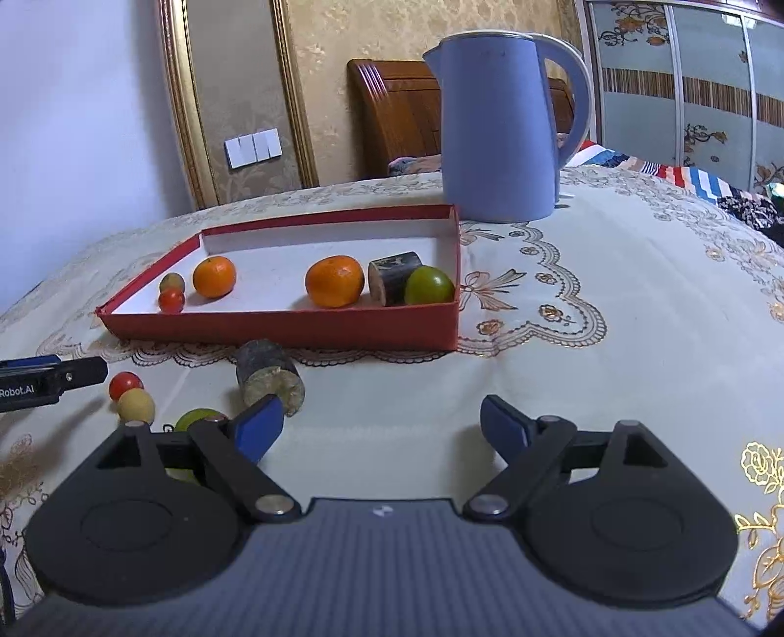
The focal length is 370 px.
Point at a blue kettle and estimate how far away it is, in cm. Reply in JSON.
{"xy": [502, 158], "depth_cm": 36.7}
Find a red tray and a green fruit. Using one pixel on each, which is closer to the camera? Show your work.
Red tray: at (273, 253), depth ≈ 39.1 cm
Green fruit: at (428, 284), depth ≈ 23.0 cm
Depths: 23.0 < 39.1
Closer: green fruit
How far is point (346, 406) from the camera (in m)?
0.189
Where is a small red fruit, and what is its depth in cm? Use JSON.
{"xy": [126, 381], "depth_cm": 19.9}
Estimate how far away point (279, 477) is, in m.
0.153
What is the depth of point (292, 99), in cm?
98.5
